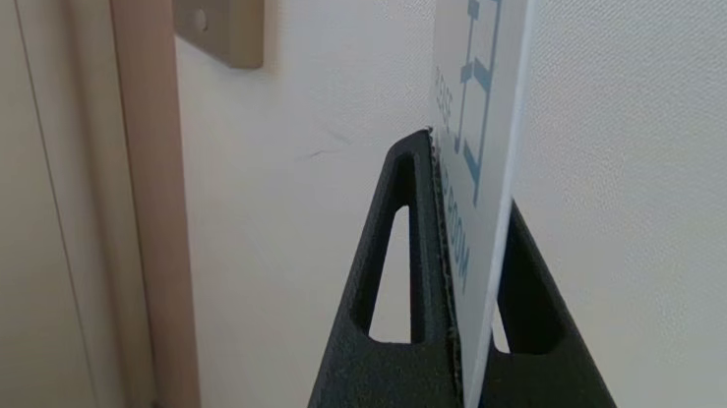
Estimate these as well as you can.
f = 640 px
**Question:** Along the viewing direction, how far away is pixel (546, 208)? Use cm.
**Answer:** about 23.7 centimetres

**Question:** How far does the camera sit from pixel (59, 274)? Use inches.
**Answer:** about 31.9 inches

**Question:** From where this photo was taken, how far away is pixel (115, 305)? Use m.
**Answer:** about 0.921 metres

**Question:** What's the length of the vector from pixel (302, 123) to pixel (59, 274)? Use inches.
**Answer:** about 23.6 inches

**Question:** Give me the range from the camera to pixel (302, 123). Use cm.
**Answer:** about 34.6 centimetres

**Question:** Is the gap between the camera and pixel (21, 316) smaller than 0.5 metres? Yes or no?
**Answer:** no

